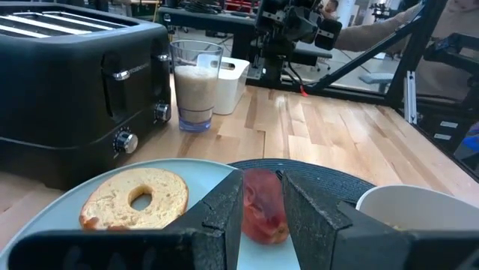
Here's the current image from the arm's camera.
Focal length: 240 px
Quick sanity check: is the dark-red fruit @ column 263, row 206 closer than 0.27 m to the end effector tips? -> Yes.
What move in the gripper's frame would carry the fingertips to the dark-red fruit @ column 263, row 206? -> Right by 0.009 m, then down by 0.077 m, then forward by 0.087 m.
